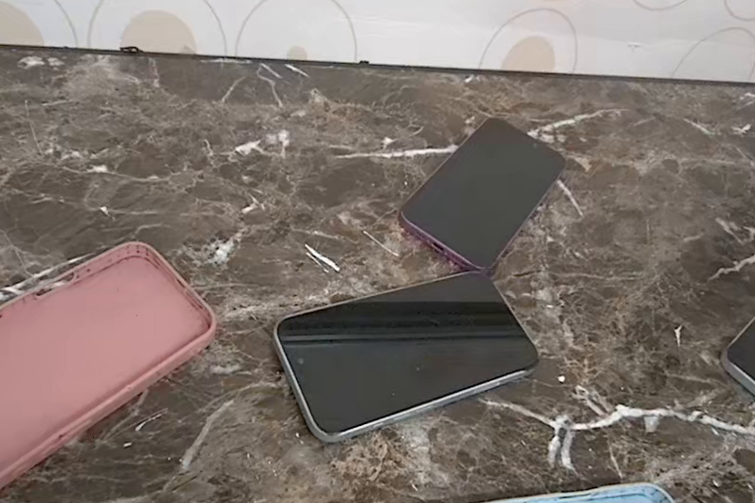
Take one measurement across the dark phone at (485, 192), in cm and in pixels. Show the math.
Physical span ≈ 6.9 cm
Edge pixels: (444, 162), (525, 221)
Span in the image = sqrt((525 - 444)^2 + (221 - 162)^2) = 100 px
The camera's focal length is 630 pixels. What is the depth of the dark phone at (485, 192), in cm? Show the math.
Depth = focal length * physical span / span in the image = 630 * 6.9 / 100 = 43.5 cm
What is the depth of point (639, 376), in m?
0.384
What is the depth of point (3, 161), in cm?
37.7
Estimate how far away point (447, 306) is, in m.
0.374
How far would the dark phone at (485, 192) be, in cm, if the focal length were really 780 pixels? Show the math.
Depth = focal length * physical span / span in the image = 780 * 6.9 / 100 = 53.8 cm
